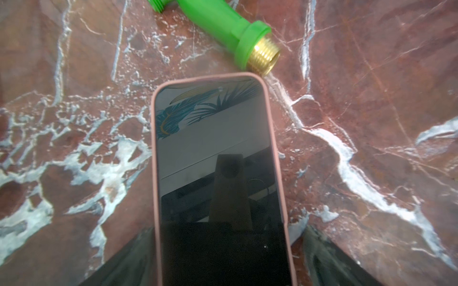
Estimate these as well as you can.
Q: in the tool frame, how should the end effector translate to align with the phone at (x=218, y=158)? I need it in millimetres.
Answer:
Left 6 millimeters, then up 35 millimeters.
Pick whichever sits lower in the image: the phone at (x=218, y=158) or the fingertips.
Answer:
The fingertips.
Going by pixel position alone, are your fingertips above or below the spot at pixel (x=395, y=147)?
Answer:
Below.
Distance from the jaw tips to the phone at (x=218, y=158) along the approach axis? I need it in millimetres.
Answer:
About 21 millimeters.
